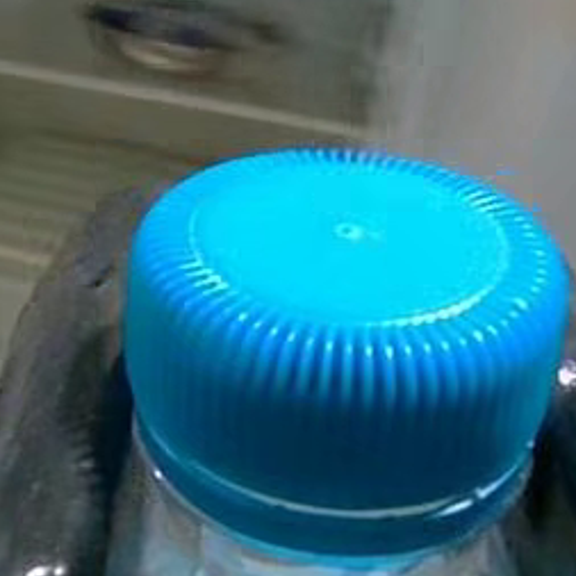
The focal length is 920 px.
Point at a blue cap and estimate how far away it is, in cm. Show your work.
Pixel: (344, 315)
Opposite edges: (126, 331), (554, 374)
Span in the image = √((554 - 126)² + (374 - 331)²) = 430 px
Real span ≈ 3.0 cm
Distance from the camera = focal length × real span / span in the image = 920 × 3.0 / 430 = 6.4 cm
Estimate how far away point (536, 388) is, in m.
0.06
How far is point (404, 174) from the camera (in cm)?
7.4
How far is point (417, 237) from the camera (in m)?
0.07
